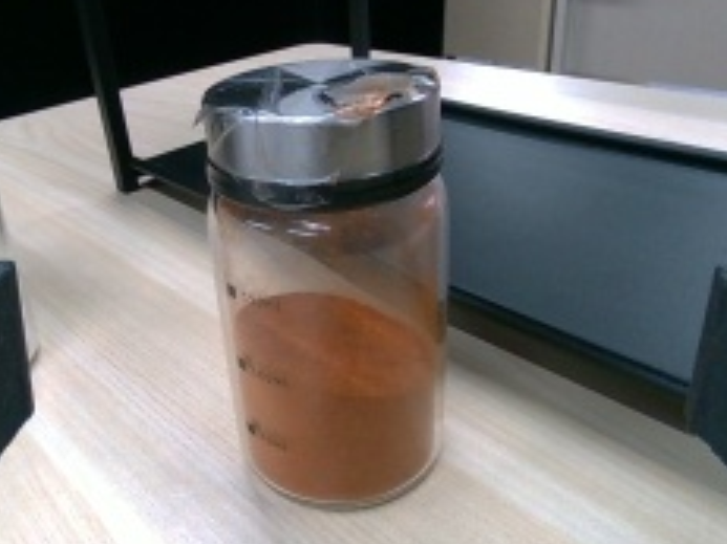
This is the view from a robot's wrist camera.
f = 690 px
What would the orange jar measure tip to tip? Reply in plain English. My estimate is 0.124 m.
Could you tell me the width of the orange jar? Reply in plain English. Around 0.060 m, I'd say.
Let me know the depth of the orange jar. Reply in plain English. Depth: 0.162 m.
